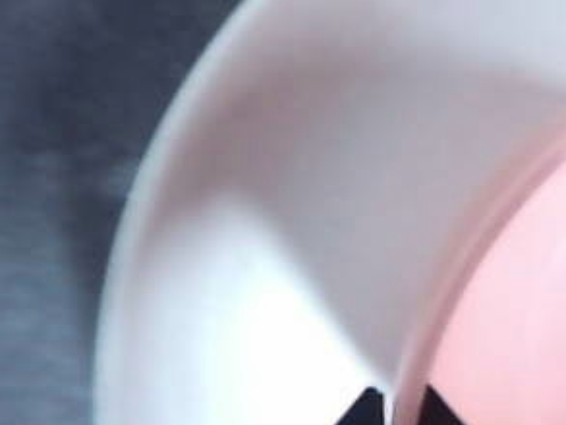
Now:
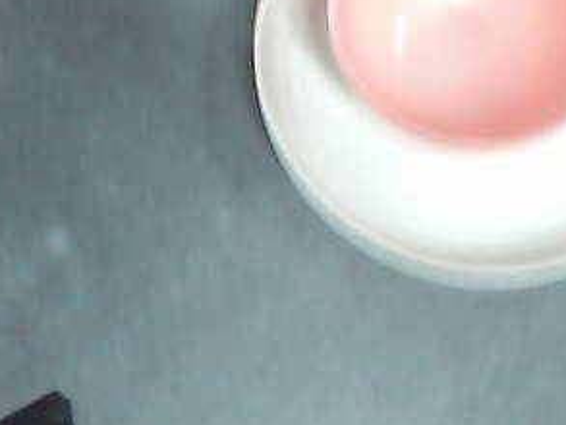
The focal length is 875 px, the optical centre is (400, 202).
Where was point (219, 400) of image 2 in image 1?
out of view
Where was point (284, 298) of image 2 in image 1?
out of view
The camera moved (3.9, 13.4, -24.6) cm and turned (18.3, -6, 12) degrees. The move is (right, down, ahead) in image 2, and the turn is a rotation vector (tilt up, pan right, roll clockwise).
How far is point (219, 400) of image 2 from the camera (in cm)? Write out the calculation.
In image 1: out of view, so can't triangulate
Depth by eye: about 36.8 cm
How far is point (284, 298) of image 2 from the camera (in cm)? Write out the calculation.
In image 1: out of view, so can't triangulate
Depth by eye: about 37.9 cm
